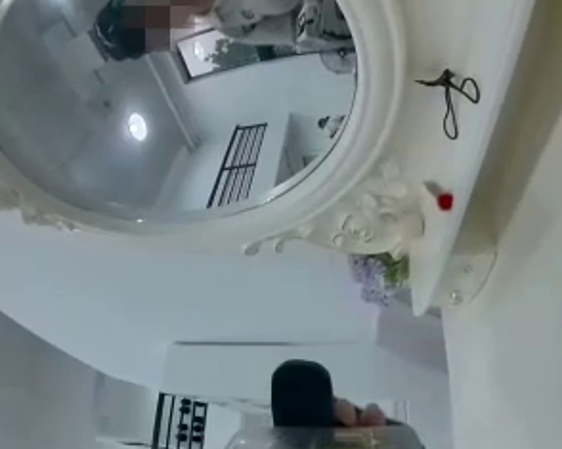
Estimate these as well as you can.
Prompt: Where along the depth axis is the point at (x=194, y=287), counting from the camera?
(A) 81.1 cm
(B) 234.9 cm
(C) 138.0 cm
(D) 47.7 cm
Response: A

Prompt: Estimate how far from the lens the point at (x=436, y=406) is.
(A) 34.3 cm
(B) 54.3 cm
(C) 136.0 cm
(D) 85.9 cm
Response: D

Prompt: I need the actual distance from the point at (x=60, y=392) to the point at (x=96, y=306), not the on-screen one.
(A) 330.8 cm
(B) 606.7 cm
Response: A

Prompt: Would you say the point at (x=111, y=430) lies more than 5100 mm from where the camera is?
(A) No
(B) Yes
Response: A

